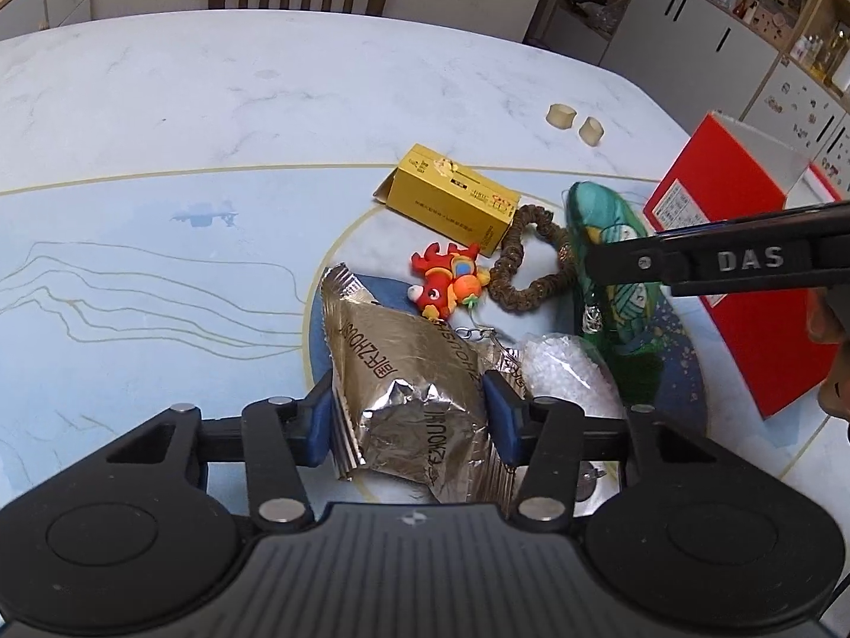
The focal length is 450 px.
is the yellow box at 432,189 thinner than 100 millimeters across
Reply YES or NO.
YES
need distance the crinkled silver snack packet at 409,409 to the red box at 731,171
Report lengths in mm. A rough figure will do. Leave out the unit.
291
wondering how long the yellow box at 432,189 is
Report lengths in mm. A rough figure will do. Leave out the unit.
70
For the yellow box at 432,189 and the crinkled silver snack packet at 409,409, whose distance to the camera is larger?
yellow box
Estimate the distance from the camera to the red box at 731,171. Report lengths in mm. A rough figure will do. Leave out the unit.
257
